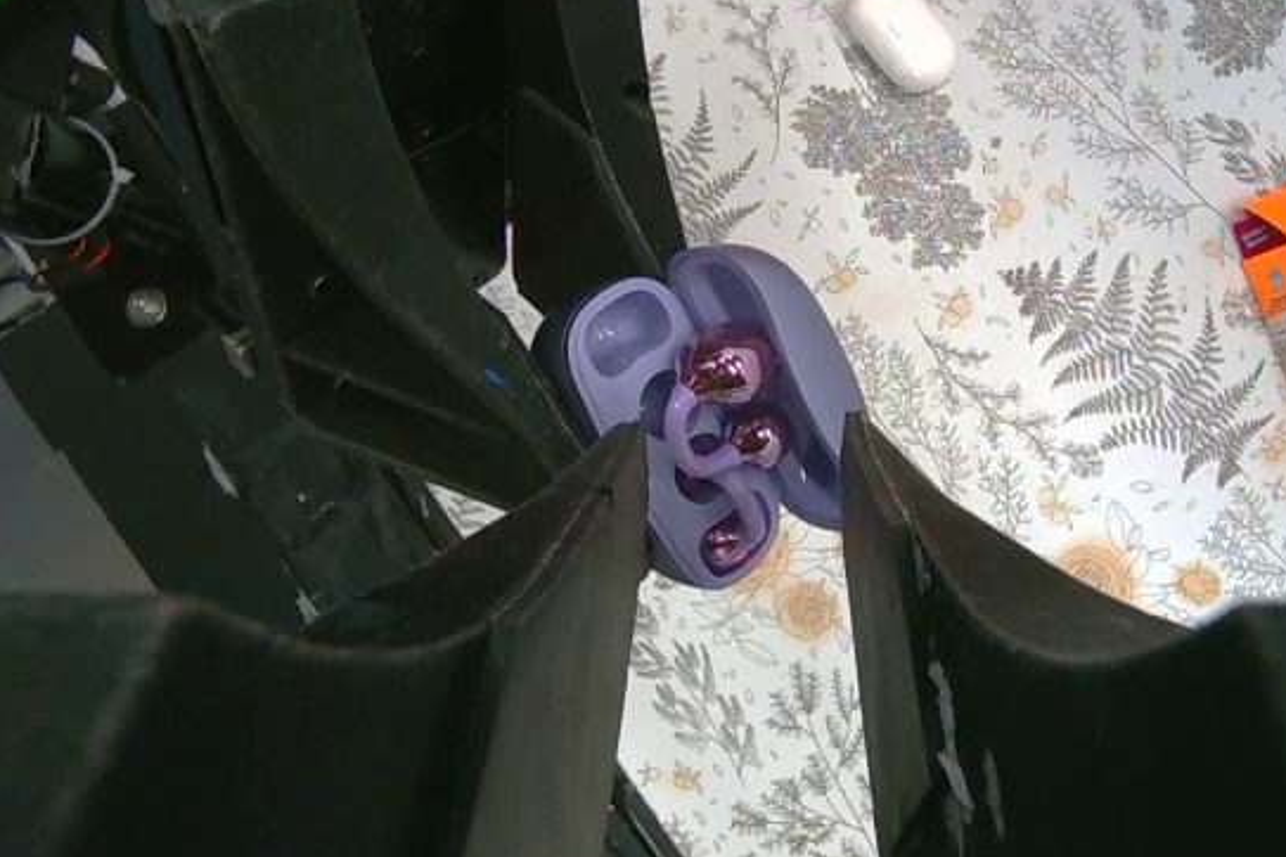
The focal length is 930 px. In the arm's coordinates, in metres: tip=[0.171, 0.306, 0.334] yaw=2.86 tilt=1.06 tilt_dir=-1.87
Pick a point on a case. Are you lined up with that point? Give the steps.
Case: at (612, 349)
Where the gripper would land if lowered straight down: (741, 448)
Offset right in the image ≈ -0.023 m
Offset up in the image ≈ 0.018 m
Image right, in the arm's axes = (cos(yaw), sin(yaw)) = (cos(2.86), sin(2.86)) = (-0.961, 0.278)
Image up, in the arm's axes = (-sin(yaw), cos(yaw)) = (-0.278, -0.961)
Move = offset right × image right + offset up × image up = -0.023 × (-0.961, 0.278) + 0.018 × (-0.278, -0.961) = (0.017, -0.024) m
New position = tip + move = (0.171, 0.306) + (0.017, -0.024) = (0.188, 0.282) m
Distance to move = √(0.017² + (-0.024)²) = 0.029 m
Lined up (within 0.02 m)? 0.029 ≥ 0.02, so no
